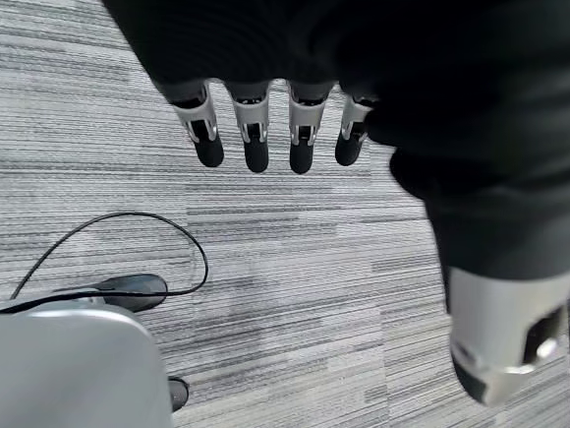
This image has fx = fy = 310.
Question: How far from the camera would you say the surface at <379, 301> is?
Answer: I'd say 82.8 cm.

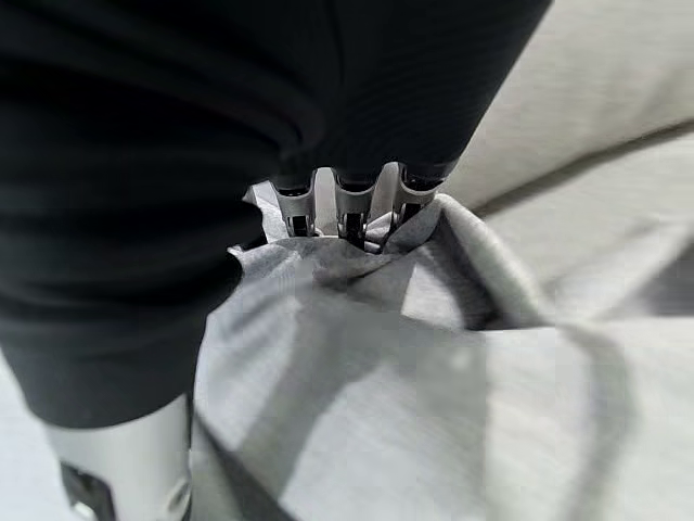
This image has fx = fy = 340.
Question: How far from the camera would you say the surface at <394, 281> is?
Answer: I'd say 13.5 cm.

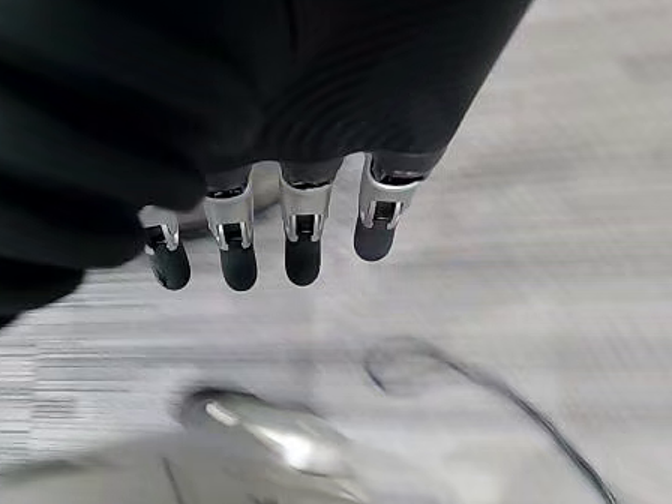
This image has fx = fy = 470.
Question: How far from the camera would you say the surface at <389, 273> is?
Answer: I'd say 59.5 cm.

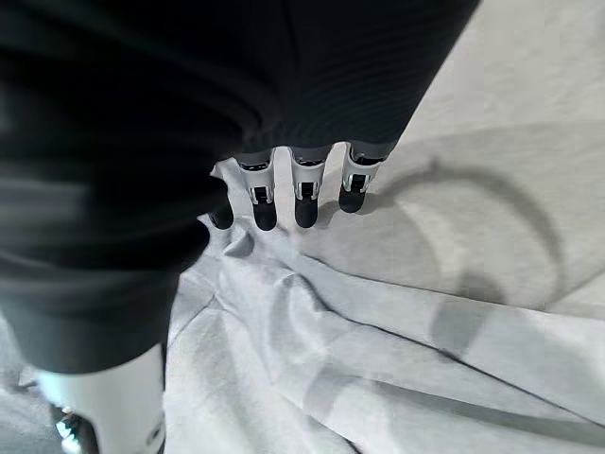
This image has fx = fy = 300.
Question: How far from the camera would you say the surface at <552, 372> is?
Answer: I'd say 16.0 cm.

